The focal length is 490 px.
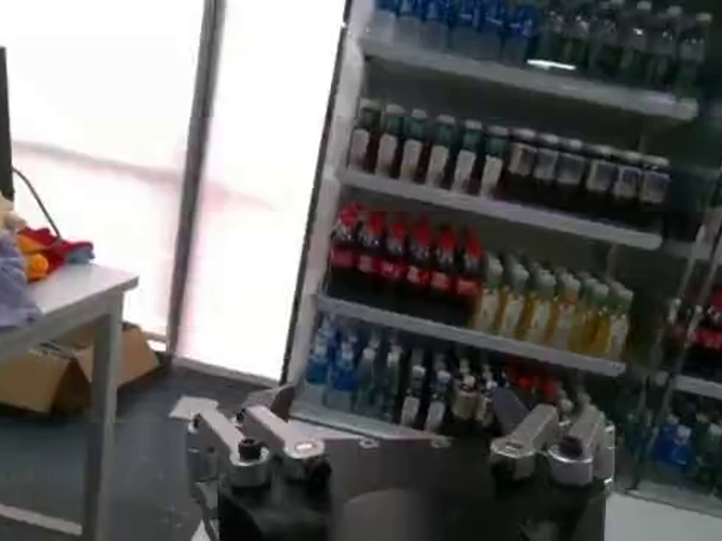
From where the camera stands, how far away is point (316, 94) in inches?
75.53

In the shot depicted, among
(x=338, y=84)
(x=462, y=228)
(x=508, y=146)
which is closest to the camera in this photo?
(x=338, y=84)

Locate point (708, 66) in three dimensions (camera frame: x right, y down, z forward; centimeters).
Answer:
(89.7, -52.6, 124.0)

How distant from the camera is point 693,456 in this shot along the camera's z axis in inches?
52.92

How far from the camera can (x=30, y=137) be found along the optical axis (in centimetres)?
208.3

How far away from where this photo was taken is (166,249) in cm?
211.2

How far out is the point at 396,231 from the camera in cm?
139.1

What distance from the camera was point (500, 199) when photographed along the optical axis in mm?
1326

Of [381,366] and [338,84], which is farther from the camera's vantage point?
[381,366]

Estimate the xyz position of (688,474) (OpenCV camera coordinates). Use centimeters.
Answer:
(93.5, 58.1, 135.3)

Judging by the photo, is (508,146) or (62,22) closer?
(508,146)

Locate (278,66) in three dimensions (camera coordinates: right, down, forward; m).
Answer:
(-0.323, -0.798, 1.913)

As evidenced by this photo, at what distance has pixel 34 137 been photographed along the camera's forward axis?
2.081m

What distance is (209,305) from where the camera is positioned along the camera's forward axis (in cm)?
213.4

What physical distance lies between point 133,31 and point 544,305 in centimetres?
187.4

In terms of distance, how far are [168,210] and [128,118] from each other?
16.05 inches

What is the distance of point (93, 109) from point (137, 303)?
841 millimetres

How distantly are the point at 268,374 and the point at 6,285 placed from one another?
4.917ft

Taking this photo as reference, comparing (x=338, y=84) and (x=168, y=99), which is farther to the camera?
(x=168, y=99)

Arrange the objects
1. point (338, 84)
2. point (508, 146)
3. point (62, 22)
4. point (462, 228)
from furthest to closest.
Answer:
point (62, 22) → point (462, 228) → point (508, 146) → point (338, 84)

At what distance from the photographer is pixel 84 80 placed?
201.1 cm

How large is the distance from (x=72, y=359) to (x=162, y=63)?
119.4 centimetres

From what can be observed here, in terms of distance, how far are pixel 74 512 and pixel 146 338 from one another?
2.975 feet
